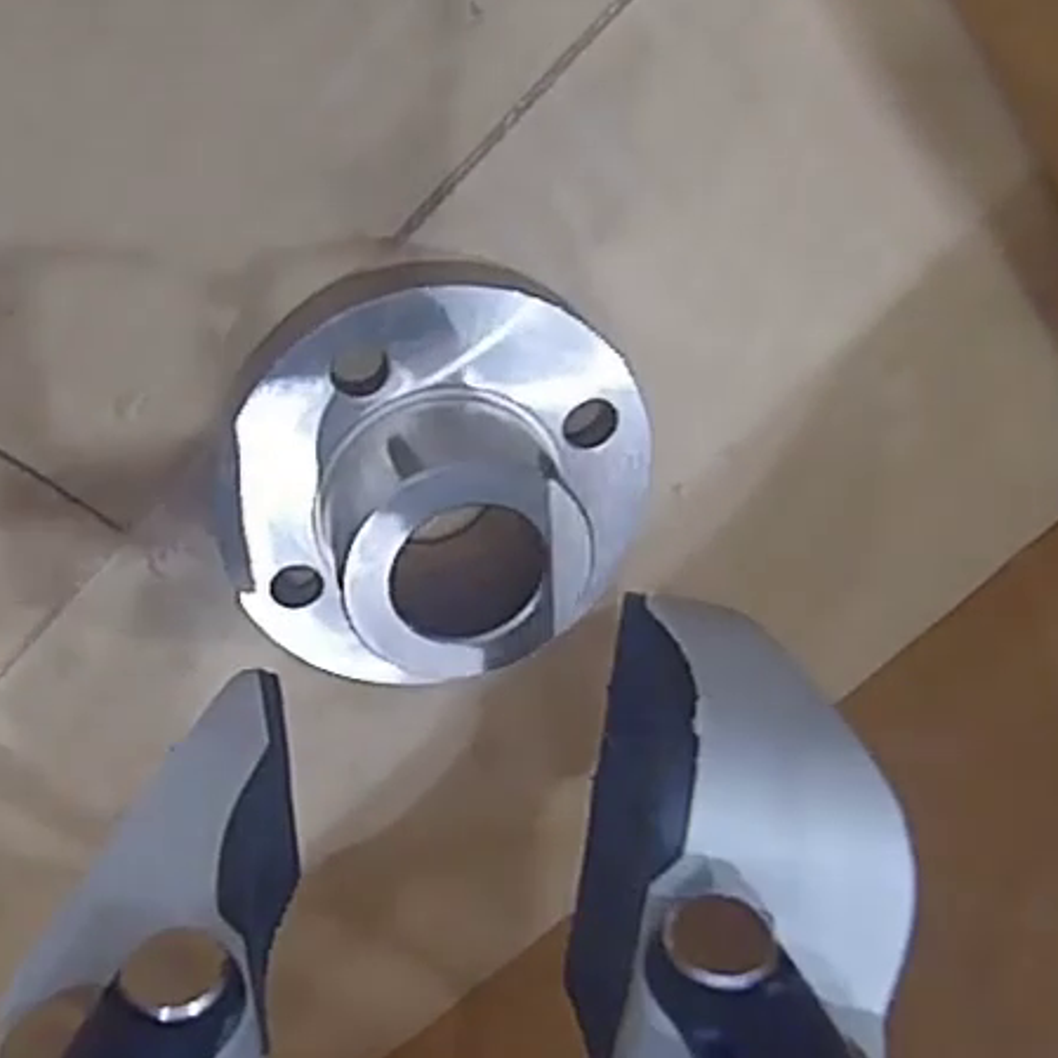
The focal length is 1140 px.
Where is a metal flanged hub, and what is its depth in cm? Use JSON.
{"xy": [437, 479], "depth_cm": 13.2}
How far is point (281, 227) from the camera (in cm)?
12.4
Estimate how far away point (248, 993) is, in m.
0.09
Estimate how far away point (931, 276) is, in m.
0.15
